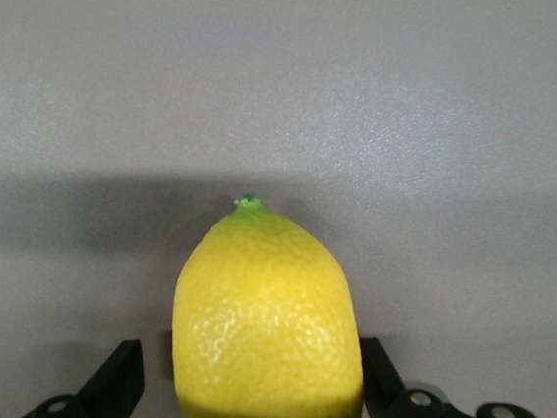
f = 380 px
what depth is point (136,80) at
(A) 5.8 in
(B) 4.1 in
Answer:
A
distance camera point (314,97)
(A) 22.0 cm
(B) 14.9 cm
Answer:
B
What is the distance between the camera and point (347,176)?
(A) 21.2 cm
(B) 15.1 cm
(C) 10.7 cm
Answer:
B
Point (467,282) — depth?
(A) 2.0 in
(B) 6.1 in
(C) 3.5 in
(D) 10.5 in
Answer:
B
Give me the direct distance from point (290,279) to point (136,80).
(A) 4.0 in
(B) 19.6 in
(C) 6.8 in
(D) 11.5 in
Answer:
A
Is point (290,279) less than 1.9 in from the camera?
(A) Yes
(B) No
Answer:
B
